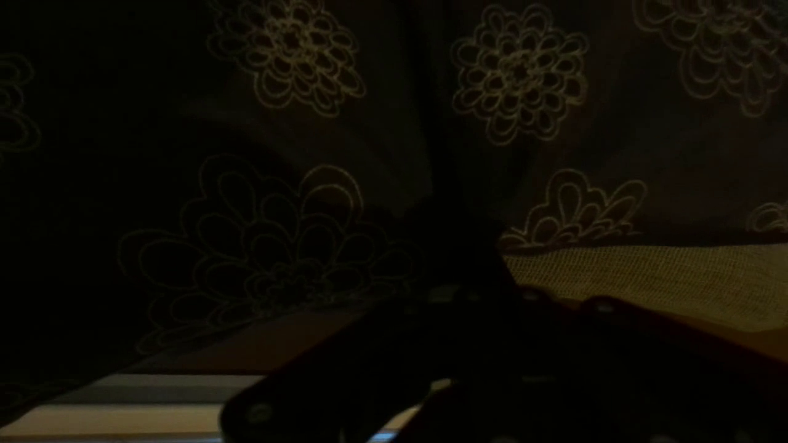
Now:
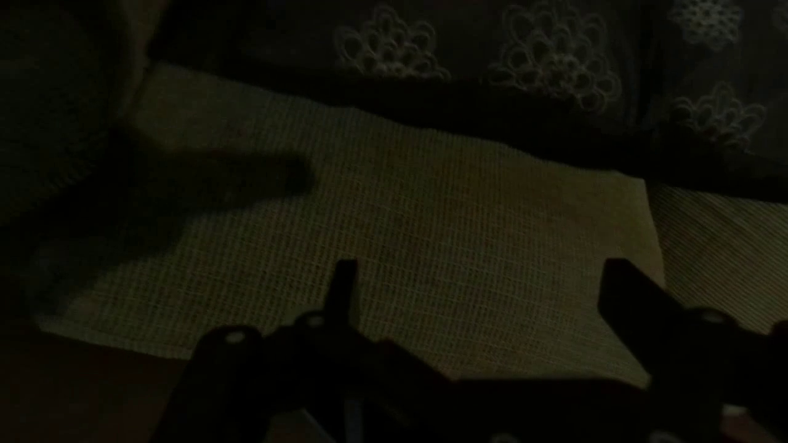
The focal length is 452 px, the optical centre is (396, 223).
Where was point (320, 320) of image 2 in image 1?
on the gripper
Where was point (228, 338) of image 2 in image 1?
on the gripper
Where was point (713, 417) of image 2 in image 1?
on the gripper
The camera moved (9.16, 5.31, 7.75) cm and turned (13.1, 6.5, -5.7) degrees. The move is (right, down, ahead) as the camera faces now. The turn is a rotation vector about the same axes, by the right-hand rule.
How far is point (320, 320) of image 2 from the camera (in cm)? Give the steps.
Match in image 1: it moves with the camera, so can't triangulate
Depth by eye ≈ 11.6 cm
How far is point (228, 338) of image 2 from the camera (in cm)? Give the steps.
Match in image 1: it moves with the camera, so can't triangulate
Depth by eye ≈ 10.6 cm
